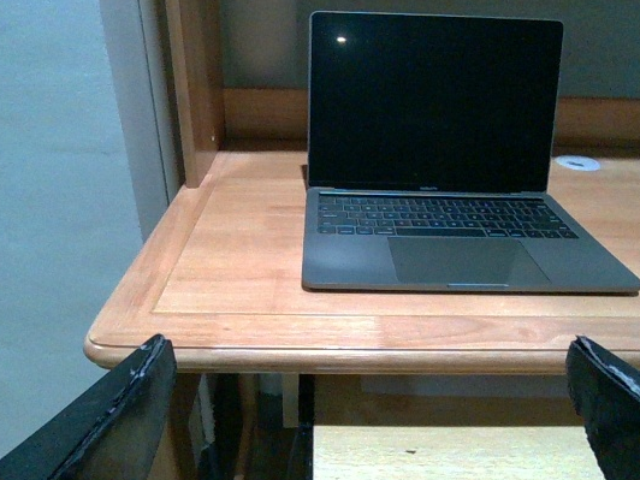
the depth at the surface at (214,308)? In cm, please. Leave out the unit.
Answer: 37.6
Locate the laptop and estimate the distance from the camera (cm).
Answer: (451,199), 55.4 cm
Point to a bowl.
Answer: Not in this picture.
